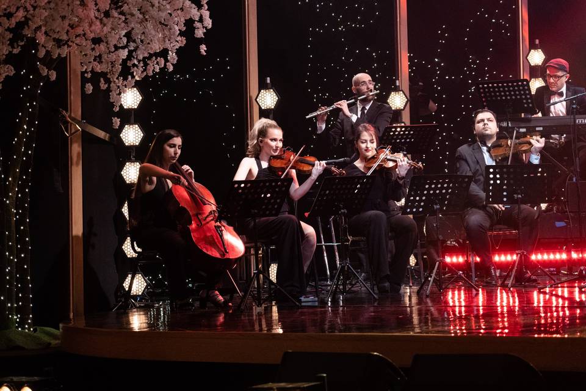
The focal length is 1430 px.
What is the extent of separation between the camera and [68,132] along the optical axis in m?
10.8

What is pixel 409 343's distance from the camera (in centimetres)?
596

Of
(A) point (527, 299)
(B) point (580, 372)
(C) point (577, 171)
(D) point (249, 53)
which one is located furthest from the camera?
(D) point (249, 53)

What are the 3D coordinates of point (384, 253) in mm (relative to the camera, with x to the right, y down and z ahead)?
(715, 454, 11102)

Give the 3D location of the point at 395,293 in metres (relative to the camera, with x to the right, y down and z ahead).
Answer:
(0.80, 0.76, 11.05)

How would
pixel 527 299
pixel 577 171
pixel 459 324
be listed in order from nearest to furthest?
pixel 459 324 → pixel 527 299 → pixel 577 171

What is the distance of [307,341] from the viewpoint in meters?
6.37

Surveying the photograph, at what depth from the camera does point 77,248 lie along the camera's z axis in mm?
10969

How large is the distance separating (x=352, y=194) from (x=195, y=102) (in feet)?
12.9

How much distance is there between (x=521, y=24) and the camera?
18.4 m

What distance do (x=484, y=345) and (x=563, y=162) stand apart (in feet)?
32.0

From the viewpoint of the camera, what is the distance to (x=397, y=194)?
11.7 m

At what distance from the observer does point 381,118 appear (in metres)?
13.8

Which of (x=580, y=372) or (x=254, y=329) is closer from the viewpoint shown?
(x=580, y=372)

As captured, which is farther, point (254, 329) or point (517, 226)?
point (517, 226)

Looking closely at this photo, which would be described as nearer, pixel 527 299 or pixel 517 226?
pixel 527 299

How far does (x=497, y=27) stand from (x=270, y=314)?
10261mm

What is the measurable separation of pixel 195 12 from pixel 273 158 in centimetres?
201

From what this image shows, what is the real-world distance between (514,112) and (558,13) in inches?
276

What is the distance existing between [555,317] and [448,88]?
10241 mm

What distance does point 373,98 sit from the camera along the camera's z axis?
13.9 meters

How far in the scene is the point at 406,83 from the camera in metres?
16.6

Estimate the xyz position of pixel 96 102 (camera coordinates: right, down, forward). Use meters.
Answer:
(-1.65, -0.78, 11.98)
